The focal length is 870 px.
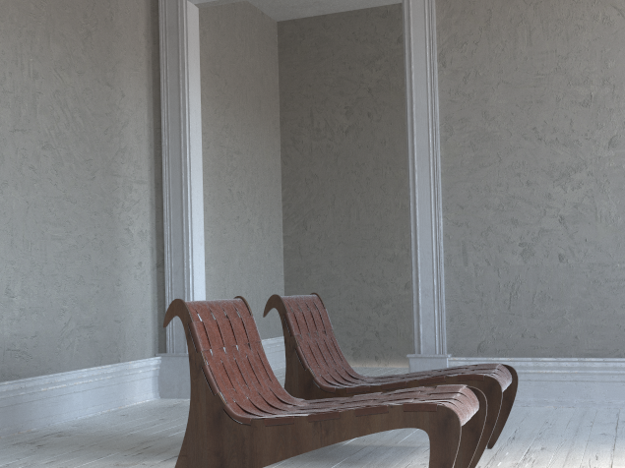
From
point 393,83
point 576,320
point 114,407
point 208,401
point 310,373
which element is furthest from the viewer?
point 393,83

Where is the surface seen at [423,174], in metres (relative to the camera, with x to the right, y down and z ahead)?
(0.69, -0.37, 5.44)

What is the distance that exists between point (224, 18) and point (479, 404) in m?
5.09

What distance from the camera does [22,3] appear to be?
15.9ft

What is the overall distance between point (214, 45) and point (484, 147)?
2.75 metres

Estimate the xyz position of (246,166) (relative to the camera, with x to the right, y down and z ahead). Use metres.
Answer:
(-0.58, -0.59, 7.61)

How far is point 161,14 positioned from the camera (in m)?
6.14

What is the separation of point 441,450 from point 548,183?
2942mm

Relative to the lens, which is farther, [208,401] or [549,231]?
[549,231]

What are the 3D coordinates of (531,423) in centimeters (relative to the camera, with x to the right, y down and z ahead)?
(114, 99, 455)

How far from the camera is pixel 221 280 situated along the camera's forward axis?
23.1 feet

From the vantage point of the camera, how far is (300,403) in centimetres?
320

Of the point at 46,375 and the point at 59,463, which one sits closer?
the point at 59,463

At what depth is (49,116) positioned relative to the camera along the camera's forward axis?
16.5 ft

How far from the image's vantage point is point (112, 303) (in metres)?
5.54

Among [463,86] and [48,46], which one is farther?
[463,86]

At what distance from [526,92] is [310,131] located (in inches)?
128

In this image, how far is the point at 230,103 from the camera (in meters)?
7.37

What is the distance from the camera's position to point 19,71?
4.80 metres

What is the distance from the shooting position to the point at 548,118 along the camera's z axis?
5.22 metres

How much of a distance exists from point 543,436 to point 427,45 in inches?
99.5

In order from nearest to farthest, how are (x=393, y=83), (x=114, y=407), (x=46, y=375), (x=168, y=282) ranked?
(x=46, y=375) → (x=114, y=407) → (x=168, y=282) → (x=393, y=83)

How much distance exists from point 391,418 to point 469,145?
3.01 meters
